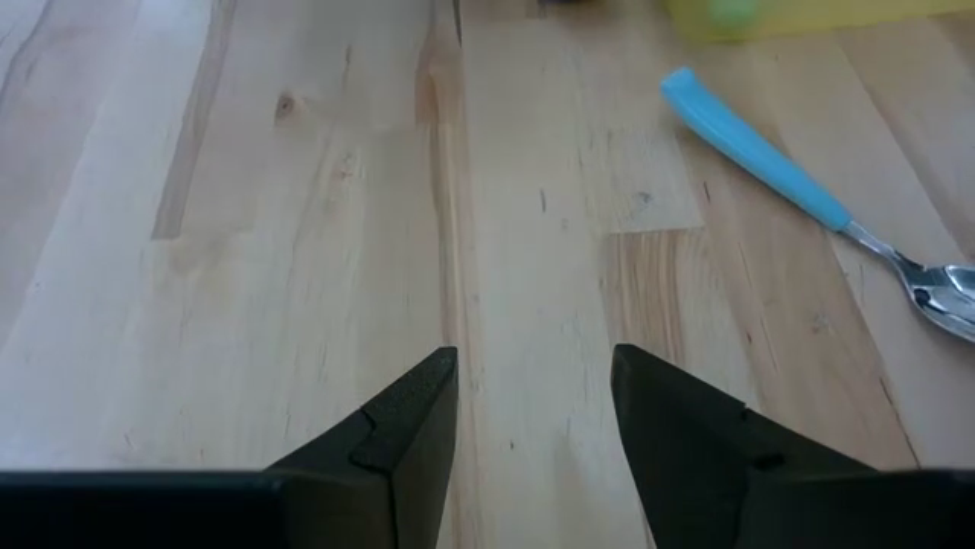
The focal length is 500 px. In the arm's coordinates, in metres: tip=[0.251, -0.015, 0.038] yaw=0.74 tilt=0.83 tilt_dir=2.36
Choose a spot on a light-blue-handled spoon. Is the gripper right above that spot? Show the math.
Light-blue-handled spoon: at (939, 287)
Where the gripper would land: (533, 417)
Error right in the image ≈ 0.136 m
Error up in the image ≈ 0.038 m
Image right, in the arm's axes = (cos(yaw), sin(yaw)) = (cos(0.74), sin(0.74)) = (0.738, 0.674)
Image up, in the arm's axes = (-sin(yaw), cos(yaw)) = (-0.674, 0.738)
Move = error right × image right + error up × image up = 0.136 × (0.738, 0.674) + 0.038 × (-0.674, 0.738) = (0.075, 0.120) m
Target = tip + move = (0.251, -0.015) + (0.075, 0.120) = (0.326, 0.105) m
Distance to move = √(0.075² + 0.120²) = 0.142 m
Lined up (within 0.02 m)? 0.142 ≥ 0.02, so no
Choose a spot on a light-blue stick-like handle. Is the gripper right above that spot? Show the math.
Light-blue stick-like handle: at (698, 107)
Where the gripper would land: (533, 417)
Error right in the image ≈ 0.070 m
Error up in the image ≈ 0.117 m
Image right, in the arm's axes = (cos(yaw), sin(yaw)) = (cos(0.74), sin(0.74)) = (0.738, 0.674)
Image up, in the arm's axes = (-sin(yaw), cos(yaw)) = (-0.674, 0.738)
Move = error right × image right + error up × image up = 0.070 × (0.738, 0.674) + 0.117 × (-0.674, 0.738) = (-0.027, 0.134) m
Target = tip + move = (0.251, -0.015) + (-0.027, 0.134) = (0.224, 0.119) m
Distance to move = √((-0.027)² + 0.134²) = 0.137 m
Lined up (within 0.02 m)? 0.137 ≥ 0.02, so no
